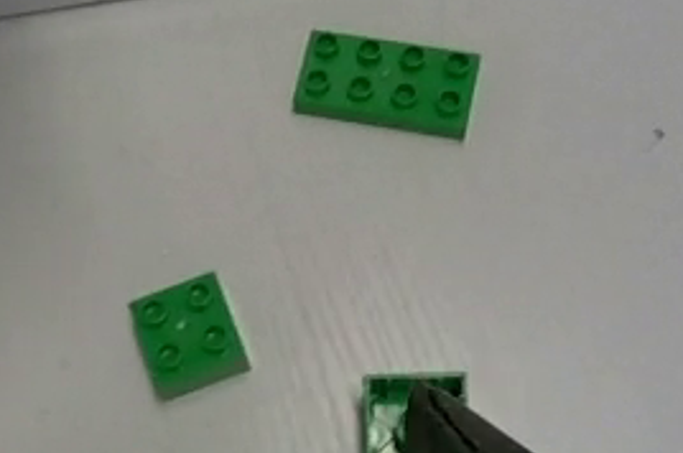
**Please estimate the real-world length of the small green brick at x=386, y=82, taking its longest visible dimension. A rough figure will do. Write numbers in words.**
Six centimetres

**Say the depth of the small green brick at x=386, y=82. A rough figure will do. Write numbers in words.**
Thirty-six centimetres

